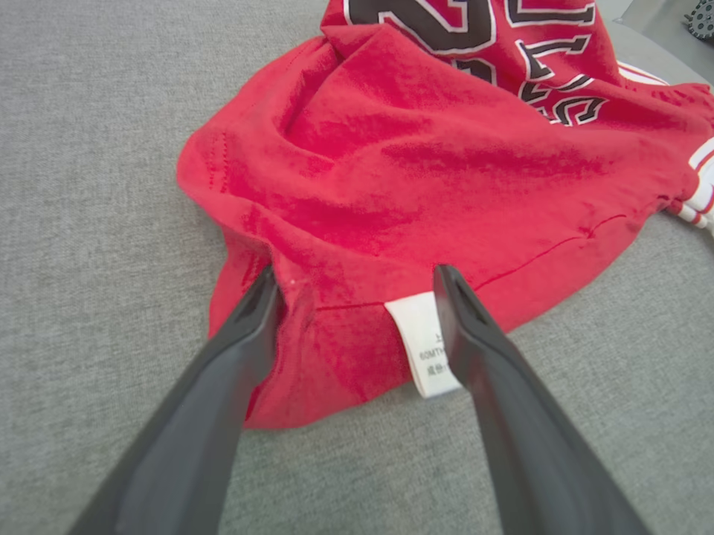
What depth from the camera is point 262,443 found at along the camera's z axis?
0.351ft

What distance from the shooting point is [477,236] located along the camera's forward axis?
0.534ft

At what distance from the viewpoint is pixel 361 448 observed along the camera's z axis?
11.4 centimetres

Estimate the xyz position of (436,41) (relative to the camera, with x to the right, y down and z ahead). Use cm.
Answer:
(4.3, -12.0, 18.8)

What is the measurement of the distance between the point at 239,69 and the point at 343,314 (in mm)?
150

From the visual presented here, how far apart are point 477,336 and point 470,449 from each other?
0.06m

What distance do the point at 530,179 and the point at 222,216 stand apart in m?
0.15

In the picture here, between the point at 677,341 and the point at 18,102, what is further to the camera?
the point at 677,341

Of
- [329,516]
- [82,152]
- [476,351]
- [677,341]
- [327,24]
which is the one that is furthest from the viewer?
[327,24]

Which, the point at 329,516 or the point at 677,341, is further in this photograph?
the point at 677,341

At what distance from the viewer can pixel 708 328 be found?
0.18 m

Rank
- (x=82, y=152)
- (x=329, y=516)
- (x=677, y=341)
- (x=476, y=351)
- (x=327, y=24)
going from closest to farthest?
1. (x=476, y=351)
2. (x=329, y=516)
3. (x=82, y=152)
4. (x=677, y=341)
5. (x=327, y=24)

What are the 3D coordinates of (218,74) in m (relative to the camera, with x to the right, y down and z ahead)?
(-0.072, -0.100, 0.181)

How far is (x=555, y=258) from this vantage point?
163 millimetres

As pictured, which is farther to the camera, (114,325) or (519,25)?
(519,25)

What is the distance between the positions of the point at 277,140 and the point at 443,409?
0.381 ft

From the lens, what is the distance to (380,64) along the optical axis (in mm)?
163

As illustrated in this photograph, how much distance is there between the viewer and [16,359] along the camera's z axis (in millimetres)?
100

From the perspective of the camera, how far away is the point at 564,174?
19.1cm

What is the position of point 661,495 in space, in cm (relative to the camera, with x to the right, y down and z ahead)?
(11.6, 8.7, 13.6)

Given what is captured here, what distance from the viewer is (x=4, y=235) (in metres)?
0.11

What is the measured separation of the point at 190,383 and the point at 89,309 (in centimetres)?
7.1

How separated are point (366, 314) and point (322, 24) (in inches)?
6.58
